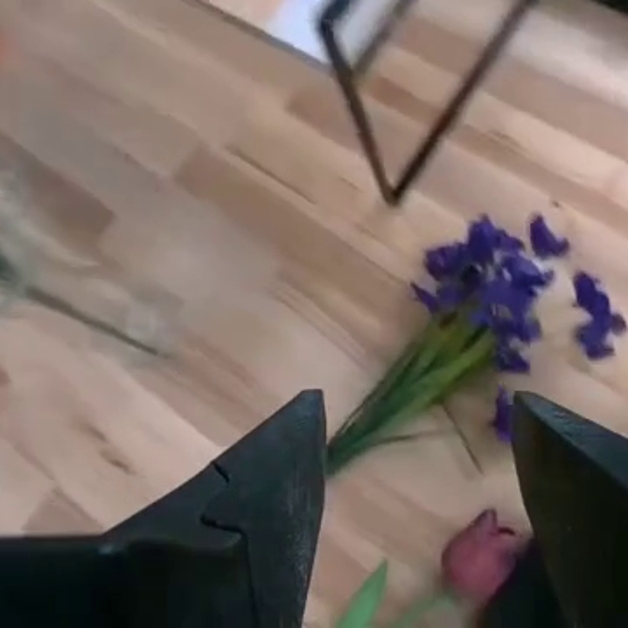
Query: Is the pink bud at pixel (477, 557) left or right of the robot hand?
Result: Right
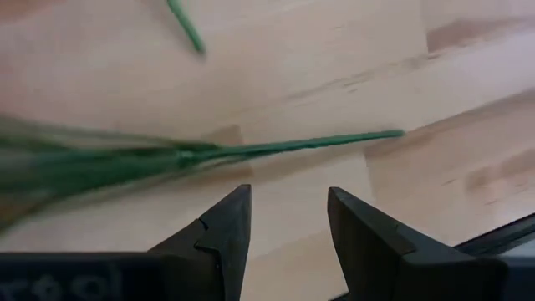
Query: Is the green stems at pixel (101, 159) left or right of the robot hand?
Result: Left
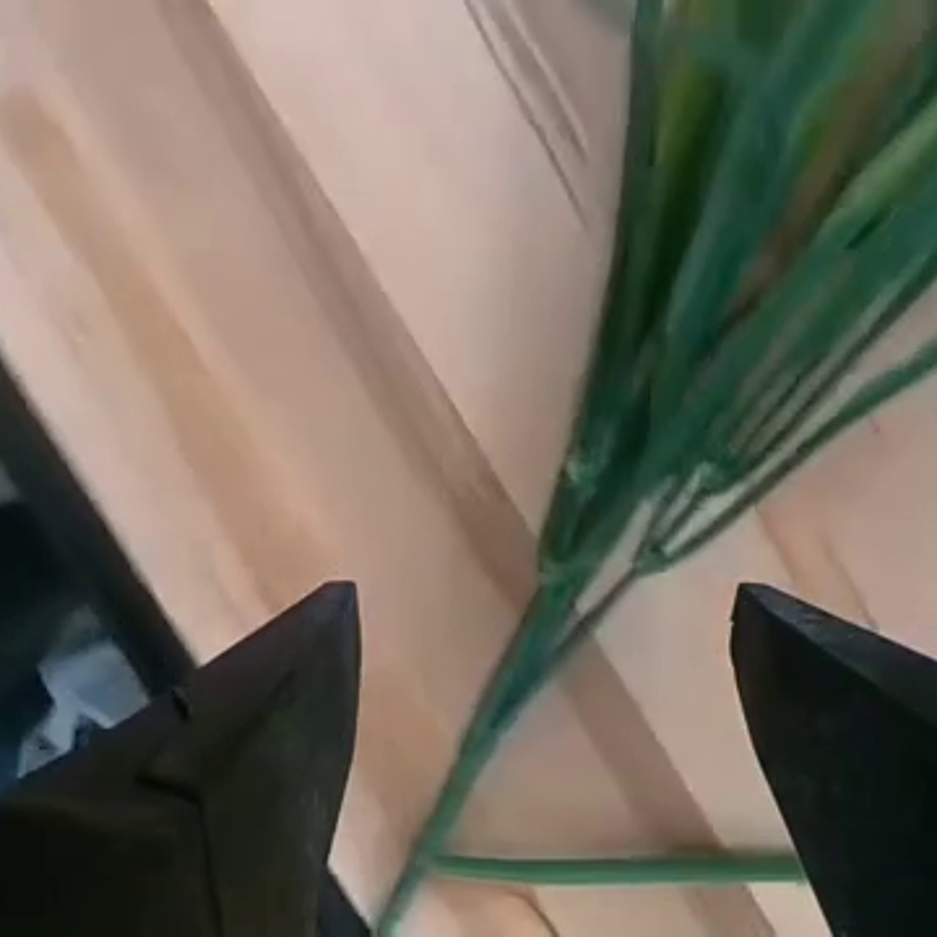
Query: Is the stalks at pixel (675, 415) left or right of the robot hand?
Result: Right
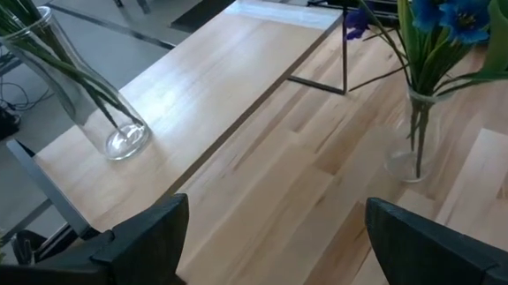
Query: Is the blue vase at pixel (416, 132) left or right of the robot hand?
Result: Right
